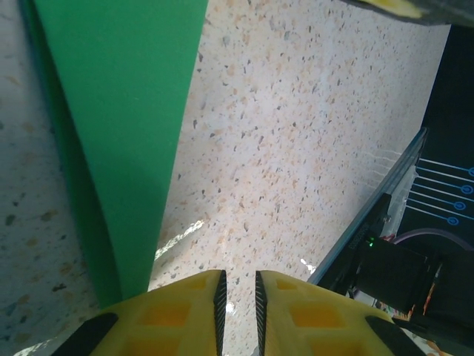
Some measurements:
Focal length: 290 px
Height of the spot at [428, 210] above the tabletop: 4.3 centimetres
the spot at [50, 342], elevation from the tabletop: 0.0 centimetres
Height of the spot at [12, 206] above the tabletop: 0.0 centimetres
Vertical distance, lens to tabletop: 6.6 centimetres
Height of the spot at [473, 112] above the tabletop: 5.4 centimetres
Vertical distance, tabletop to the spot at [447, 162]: 4.5 centimetres
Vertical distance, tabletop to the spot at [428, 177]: 2.5 centimetres
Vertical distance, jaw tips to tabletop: 2.3 centimetres
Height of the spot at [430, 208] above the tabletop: 4.5 centimetres
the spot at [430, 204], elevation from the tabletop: 4.3 centimetres
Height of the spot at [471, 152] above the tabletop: 7.2 centimetres
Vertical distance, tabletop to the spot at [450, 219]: 8.2 centimetres
